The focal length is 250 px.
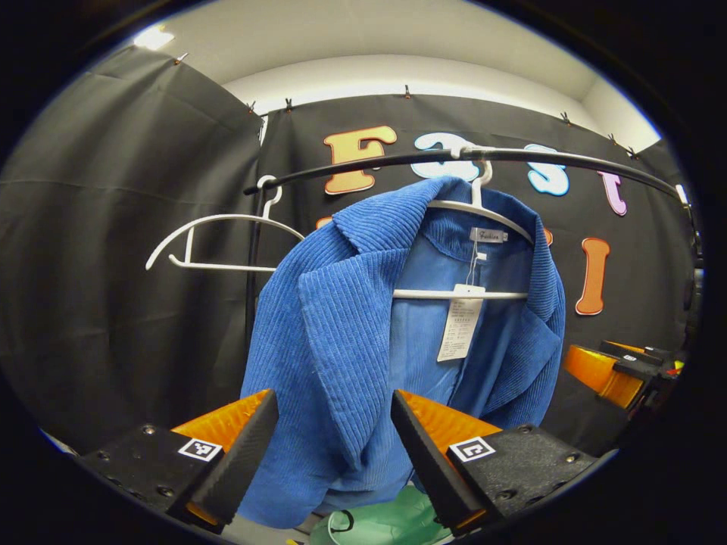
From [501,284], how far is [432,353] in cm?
13.6

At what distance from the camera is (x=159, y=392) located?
0.458 m

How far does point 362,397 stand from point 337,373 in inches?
0.95

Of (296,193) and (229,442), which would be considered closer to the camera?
(229,442)

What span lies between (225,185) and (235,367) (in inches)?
32.77

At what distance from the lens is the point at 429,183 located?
0.651ft

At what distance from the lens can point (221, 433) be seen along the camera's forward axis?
0.068 meters

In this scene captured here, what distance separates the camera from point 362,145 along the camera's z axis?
0.847 metres

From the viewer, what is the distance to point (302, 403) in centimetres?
15.6

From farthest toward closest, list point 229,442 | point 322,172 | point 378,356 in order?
point 322,172 → point 378,356 → point 229,442

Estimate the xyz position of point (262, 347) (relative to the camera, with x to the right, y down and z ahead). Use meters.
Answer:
(-0.072, 0.063, 0.157)

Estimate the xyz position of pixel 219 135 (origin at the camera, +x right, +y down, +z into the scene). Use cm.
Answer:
(-54.1, -61.8, 67.9)

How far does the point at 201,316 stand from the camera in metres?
0.682

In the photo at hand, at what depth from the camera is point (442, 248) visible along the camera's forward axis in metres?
0.233

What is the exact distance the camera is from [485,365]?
0.943 ft

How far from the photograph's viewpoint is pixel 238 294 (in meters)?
0.873

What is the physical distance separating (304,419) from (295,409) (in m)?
0.013

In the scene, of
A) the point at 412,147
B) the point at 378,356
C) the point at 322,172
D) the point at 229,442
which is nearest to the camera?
the point at 229,442

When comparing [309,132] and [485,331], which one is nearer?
[485,331]

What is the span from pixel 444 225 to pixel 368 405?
0.191m

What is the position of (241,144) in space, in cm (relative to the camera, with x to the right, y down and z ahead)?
(-51.5, -64.6, 82.7)

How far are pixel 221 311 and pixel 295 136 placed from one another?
921mm

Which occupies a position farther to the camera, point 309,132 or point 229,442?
point 309,132
